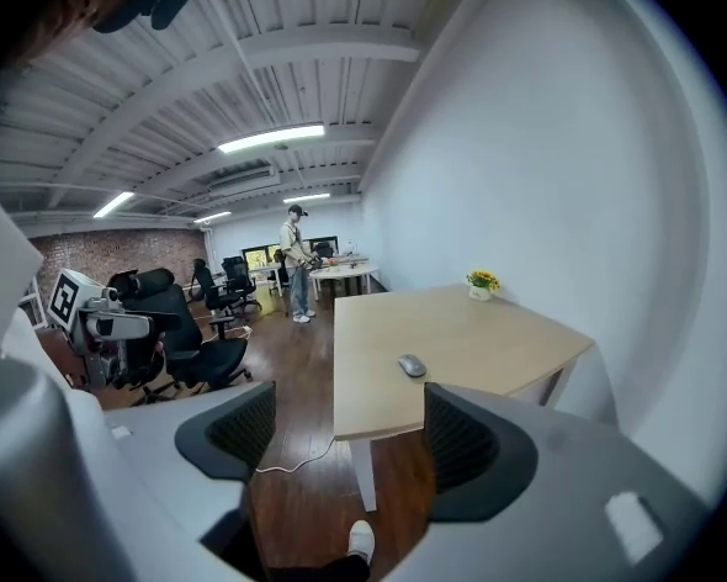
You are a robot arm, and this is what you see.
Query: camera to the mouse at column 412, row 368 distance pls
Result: around 19.9 inches
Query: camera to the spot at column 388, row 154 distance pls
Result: around 100.8 inches
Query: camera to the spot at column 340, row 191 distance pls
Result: around 233.6 inches
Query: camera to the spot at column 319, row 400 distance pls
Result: around 52.7 inches
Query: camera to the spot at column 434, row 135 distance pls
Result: around 53.1 inches
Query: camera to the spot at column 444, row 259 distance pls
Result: around 66.1 inches
